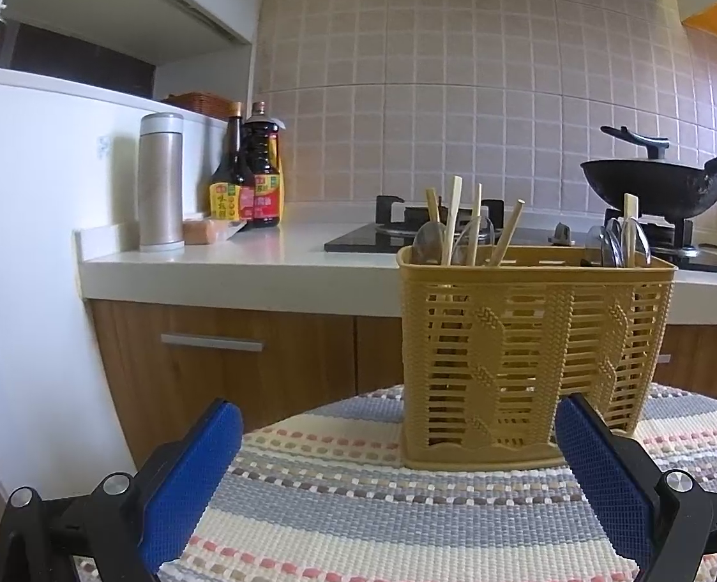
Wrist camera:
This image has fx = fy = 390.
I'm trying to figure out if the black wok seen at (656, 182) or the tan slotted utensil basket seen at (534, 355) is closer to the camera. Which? The tan slotted utensil basket
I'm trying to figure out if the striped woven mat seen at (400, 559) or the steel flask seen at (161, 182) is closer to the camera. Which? The striped woven mat
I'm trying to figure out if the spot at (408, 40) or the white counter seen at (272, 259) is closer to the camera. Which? The white counter seen at (272, 259)
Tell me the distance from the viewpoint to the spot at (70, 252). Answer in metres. Approximately 0.440 metres
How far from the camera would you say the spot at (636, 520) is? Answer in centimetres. Approximately 5.4 centimetres
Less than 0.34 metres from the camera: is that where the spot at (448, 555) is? Yep
